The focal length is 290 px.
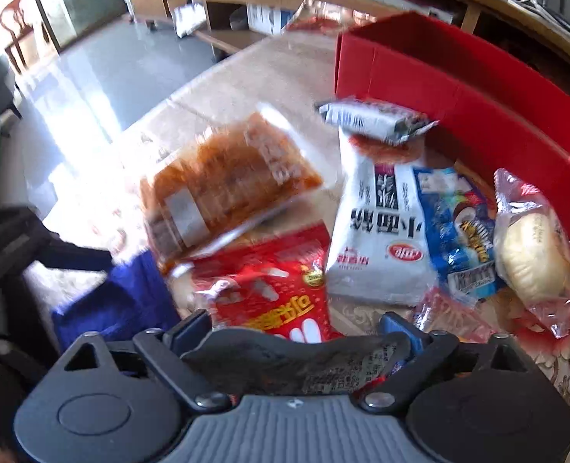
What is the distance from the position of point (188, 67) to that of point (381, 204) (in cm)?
100.5

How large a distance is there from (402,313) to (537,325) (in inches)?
4.45

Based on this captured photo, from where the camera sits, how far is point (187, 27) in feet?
2.377

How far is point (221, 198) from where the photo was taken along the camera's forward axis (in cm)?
17.3

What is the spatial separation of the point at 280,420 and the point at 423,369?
40 mm

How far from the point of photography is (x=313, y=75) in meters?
0.270

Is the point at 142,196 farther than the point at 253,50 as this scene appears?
No

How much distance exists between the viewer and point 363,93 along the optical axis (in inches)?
8.82

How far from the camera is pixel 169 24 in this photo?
1.123m

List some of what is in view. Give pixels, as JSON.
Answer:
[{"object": "dark packet", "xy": [293, 361]}]

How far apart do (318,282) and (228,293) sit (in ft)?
0.154

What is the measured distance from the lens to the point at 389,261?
0.501ft

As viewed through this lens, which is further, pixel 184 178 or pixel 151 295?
pixel 184 178

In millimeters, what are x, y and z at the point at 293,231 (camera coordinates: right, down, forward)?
(5, 0, 164)

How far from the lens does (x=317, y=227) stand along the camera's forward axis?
0.541 feet

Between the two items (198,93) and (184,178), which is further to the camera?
(198,93)

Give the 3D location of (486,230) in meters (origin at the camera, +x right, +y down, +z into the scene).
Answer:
(0.129, -0.002, 0.152)

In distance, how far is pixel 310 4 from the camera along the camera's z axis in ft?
1.235
